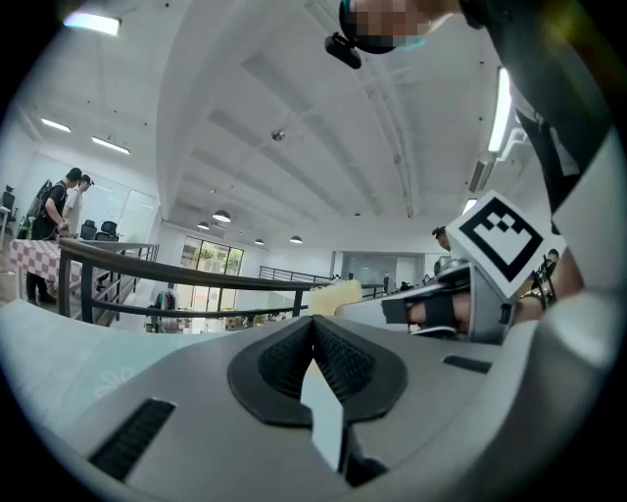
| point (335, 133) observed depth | 2.346 m |
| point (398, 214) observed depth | 4.716 m |
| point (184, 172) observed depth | 3.390 m |
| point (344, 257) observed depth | 5.582 m |
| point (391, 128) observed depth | 1.754 m |
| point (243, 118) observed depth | 2.139 m |
